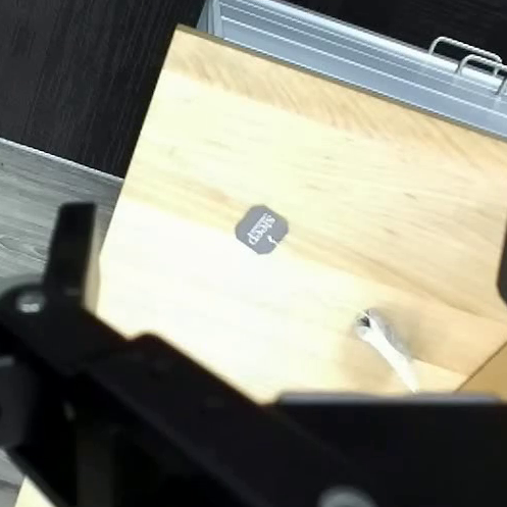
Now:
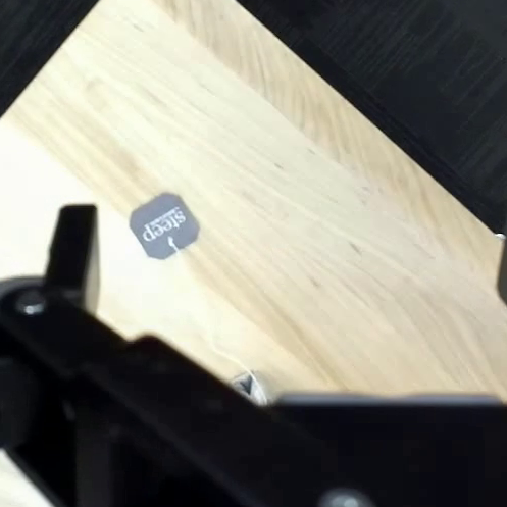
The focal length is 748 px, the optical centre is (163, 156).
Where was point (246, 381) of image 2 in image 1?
[364, 319]
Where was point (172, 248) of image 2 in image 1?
[273, 243]
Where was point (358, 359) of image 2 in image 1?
[445, 274]
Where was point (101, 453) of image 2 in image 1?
on the gripper
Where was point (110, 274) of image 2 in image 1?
[236, 276]
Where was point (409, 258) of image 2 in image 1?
[455, 188]
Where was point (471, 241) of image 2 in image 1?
[500, 158]
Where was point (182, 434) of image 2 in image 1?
on the gripper
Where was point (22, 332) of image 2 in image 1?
on the gripper
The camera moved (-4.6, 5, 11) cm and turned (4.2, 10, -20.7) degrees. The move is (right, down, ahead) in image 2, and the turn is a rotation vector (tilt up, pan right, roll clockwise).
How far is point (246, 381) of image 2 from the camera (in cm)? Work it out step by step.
Same point in image 1: (364, 319)
Lens distortion: small
With the camera's turn undone = (364, 319) rotated by (-4.2, -10, 20.7) degrees = (155, 409)
Disparity in x = 155 − 246 = -91 px
Pixels from centre = 155 − 163 = -8 px
Depth = (focal length × move right − pixels from centre × move ahead) / disparity = (748 × (-4.6) − (-8) × 11) / (-91) = (-3440.8 − (-88)) / (-91) = -3352.8 / (-91) = 36.8 cm
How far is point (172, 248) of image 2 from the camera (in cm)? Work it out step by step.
Same point in image 1: (273, 243)
Lens distortion: small
With the camera's turn undone = (273, 243) rotated by (-4.2, -10, 20.7) degrees = (97, 308)
Disparity in x = 97 − 172 = -75 px
Pixels from centre = 97 − 163 = -66 px
Depth = (focal length × move right − pixels from centre × move ahead) / disparity = (748 × (-4.6) − (-66) × 11) / (-75) = (-3440.8 − (-726)) / (-75) = -2714.8 / (-75) = 36.2 cm
